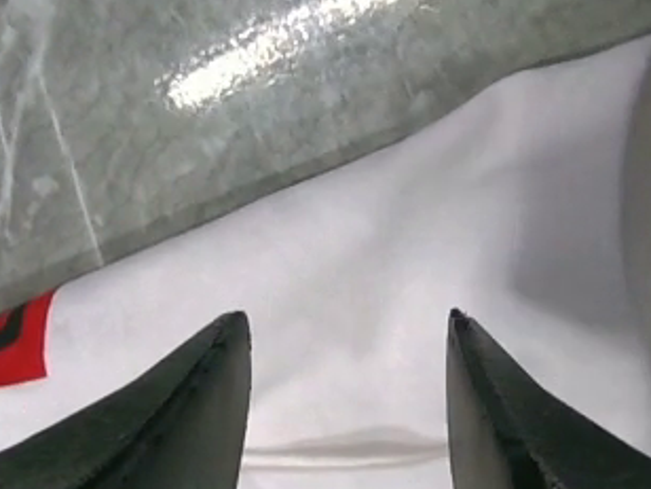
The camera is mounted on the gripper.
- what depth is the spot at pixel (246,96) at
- 7.5in
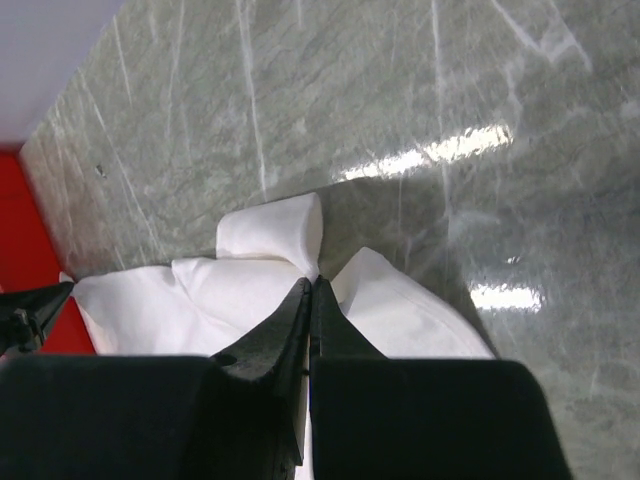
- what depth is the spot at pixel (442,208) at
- 6.7in
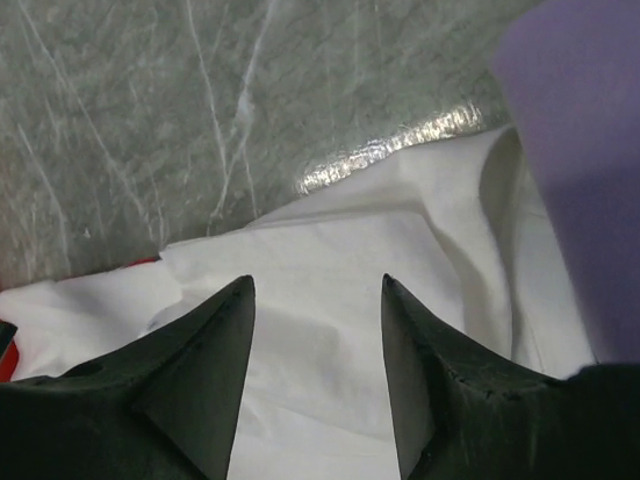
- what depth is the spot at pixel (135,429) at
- 2.5in
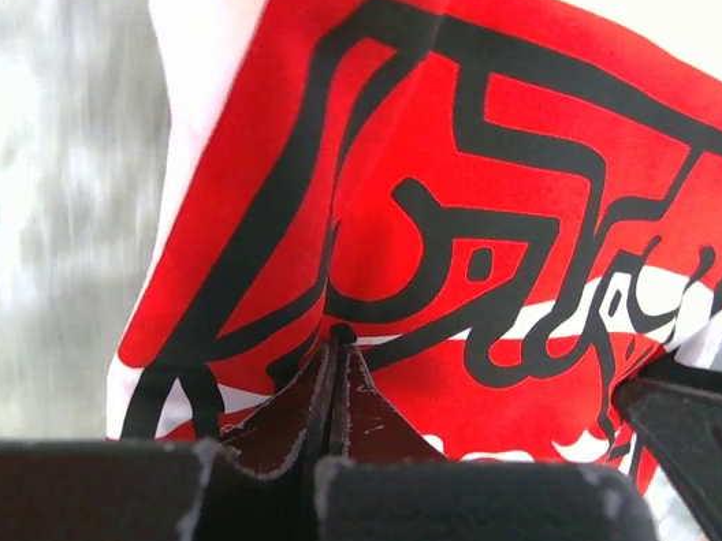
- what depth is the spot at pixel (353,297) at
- 5.4in
